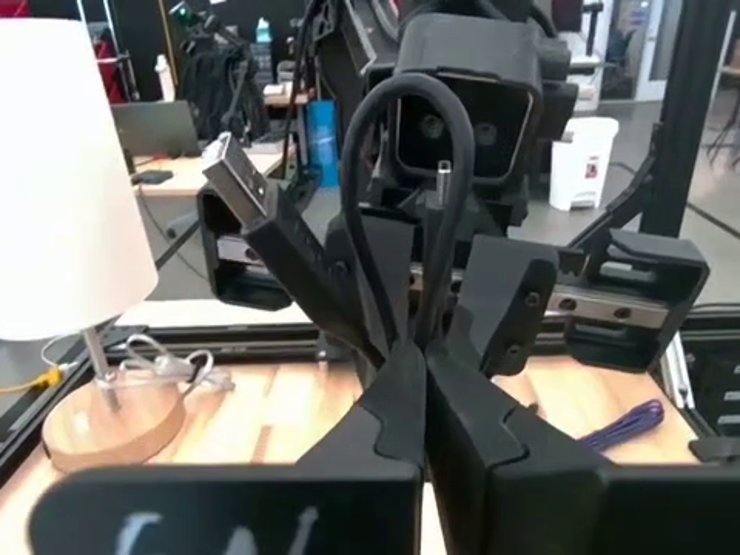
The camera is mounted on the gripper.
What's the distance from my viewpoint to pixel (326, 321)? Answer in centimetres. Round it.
About 16 cm from the camera.
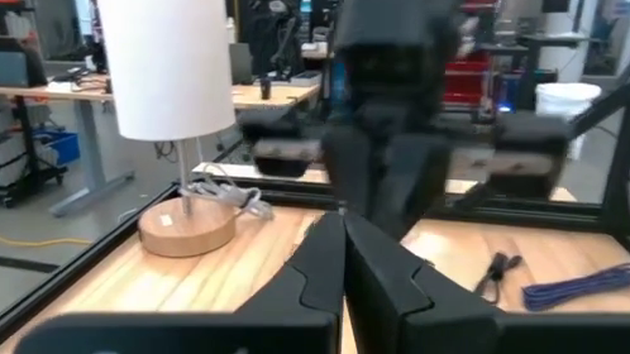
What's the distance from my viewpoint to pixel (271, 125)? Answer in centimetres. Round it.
About 26 cm from the camera.
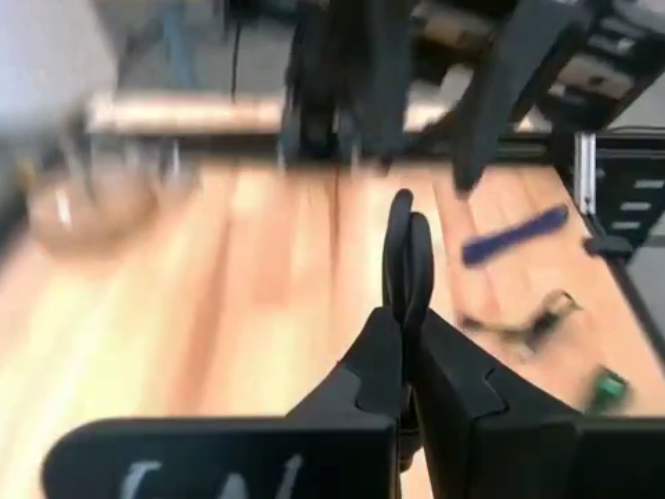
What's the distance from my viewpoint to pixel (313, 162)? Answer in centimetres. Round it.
About 67 cm from the camera.
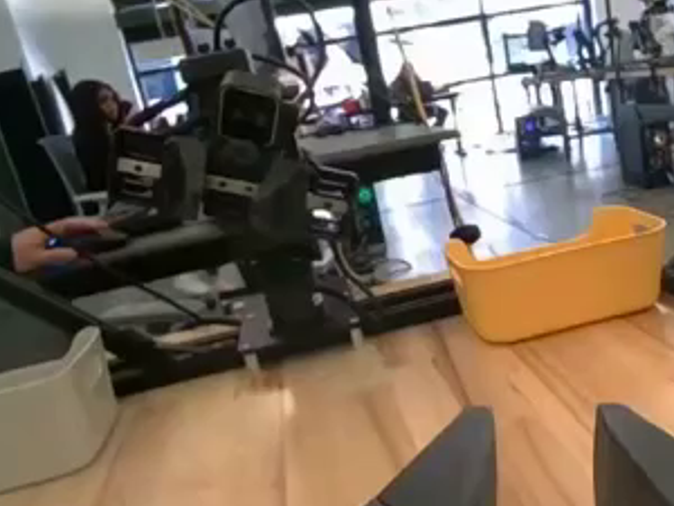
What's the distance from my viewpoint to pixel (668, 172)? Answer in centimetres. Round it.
About 451 cm from the camera.
